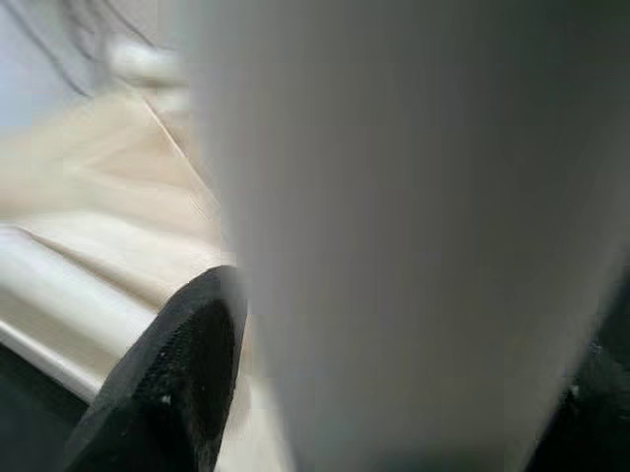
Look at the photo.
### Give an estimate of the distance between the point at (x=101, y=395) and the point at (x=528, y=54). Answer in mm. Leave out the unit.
75

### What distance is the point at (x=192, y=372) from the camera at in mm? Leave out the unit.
65

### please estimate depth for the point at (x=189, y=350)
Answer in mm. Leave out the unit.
67

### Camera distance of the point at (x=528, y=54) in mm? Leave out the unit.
41

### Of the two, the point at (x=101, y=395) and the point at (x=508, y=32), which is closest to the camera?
point at (x=508, y=32)

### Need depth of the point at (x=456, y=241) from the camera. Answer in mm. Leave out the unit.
49

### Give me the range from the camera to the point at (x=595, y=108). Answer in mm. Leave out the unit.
46

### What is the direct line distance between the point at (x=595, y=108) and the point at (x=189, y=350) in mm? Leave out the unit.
67

